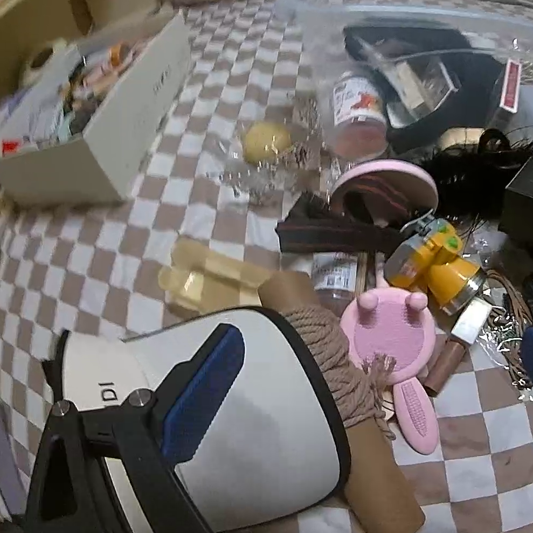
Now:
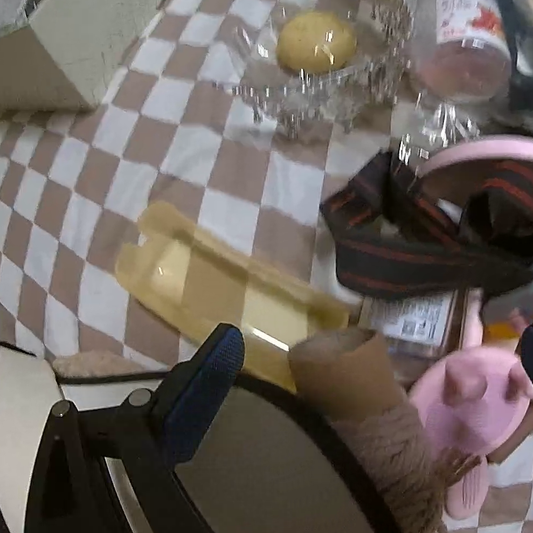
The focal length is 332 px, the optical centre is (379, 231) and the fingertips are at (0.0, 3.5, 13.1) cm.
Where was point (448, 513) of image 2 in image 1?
[406, 440]
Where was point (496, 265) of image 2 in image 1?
[376, 231]
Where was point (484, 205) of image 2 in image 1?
[361, 204]
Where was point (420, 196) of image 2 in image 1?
[328, 211]
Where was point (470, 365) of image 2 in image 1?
[371, 295]
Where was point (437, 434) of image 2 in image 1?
[364, 348]
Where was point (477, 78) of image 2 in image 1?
[368, 141]
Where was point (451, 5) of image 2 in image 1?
[341, 98]
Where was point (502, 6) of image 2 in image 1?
[378, 86]
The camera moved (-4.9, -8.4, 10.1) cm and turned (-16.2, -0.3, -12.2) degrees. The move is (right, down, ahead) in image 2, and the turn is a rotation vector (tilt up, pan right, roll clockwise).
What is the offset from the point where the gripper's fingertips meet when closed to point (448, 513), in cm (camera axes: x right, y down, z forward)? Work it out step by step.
In image 1: (406, 440)
Lens distortion: too large to triangulate
Estimated depth ≈ 15.0 cm
Right of the camera ≈ 4.4 cm
Down from the camera ≈ 17.9 cm
Offset = (right, down, depth) − fingertips = (4.4, 17.9, 15.0) − (0.0, 3.5, 13.1) = (4.4, 14.4, 1.9) cm
Is that point where the fingertips would close? no
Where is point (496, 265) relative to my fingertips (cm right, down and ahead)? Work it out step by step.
In image 1: (376, 231)
Lens distortion: small
Without the rotation = (376, 231) rotated by (16.2, 0.3, 12.2) degrees = (388, 135)
Disparity in y = 135 − 265 = -130 px
Pixels from centre = 135 − 231 = -96 px
Depth = (focal length × move down − pixels from centre × move ahead) ÷ disparity = (332 × (-8.4) − (-96) × 10.1) ÷ (-130) = (-2788.8 − (-969.6)) ÷ (-130) = -1819.2 ÷ (-130) = 14.0 cm
Right of the camera ≈ 5.2 cm
Down from the camera ≈ 1.5 cm
Offset = (right, down, depth) − fingertips = (5.2, 1.5, 14.0) − (0.0, 3.5, 13.1) = (5.2, -2.0, 0.9) cm
Is that point where the fingertips would close? no
